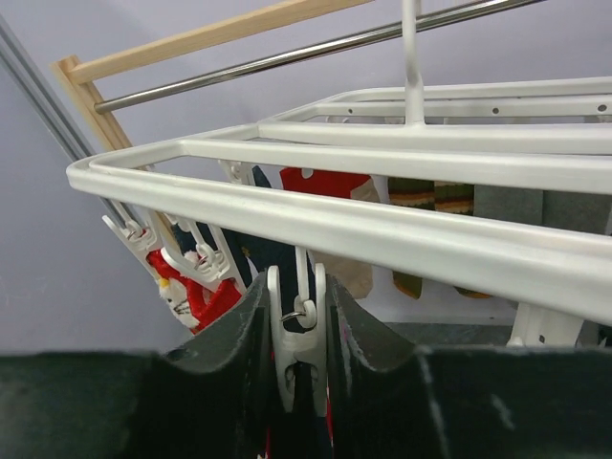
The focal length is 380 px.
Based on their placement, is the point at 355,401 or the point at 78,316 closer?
the point at 355,401

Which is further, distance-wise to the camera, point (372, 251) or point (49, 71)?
point (49, 71)

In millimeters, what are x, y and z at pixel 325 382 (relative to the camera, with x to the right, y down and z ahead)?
(7, 52, 128)

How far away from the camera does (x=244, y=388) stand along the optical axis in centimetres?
7.6

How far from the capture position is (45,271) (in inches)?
24.96

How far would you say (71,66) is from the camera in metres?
0.337

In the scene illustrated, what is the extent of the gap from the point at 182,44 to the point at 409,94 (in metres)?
0.179

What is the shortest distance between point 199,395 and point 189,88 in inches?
12.73

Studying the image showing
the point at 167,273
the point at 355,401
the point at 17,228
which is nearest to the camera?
the point at 355,401

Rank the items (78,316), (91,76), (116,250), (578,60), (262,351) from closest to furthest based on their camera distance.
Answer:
(262,351), (91,76), (578,60), (78,316), (116,250)

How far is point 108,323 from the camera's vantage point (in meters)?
0.740

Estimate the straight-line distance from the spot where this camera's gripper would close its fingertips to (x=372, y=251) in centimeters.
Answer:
4.5

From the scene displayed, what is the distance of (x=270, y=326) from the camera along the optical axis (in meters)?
0.126

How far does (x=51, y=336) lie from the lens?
0.636 meters

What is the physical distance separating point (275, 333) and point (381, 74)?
44.3 cm

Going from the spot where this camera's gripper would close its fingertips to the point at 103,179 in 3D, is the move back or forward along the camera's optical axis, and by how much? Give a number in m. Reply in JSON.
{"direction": "forward", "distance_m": 0.049}

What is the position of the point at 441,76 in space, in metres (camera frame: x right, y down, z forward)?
(0.172, -0.193, 0.467)

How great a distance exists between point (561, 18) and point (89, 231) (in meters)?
0.795

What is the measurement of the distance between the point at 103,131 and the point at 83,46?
32.3 cm

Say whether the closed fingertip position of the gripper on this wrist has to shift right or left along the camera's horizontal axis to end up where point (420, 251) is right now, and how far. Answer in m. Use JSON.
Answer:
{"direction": "right", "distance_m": 0.034}

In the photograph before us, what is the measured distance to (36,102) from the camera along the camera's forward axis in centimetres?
63.2

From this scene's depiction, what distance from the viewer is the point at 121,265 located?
777 mm

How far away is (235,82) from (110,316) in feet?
1.720

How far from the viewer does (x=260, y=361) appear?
0.330 ft

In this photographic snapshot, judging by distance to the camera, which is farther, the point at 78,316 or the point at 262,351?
the point at 78,316

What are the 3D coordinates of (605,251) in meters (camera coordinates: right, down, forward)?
(0.071, 0.005, 0.086)

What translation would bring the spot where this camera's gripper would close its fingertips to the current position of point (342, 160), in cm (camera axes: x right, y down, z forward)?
(2.3, -5.9, 5.7)
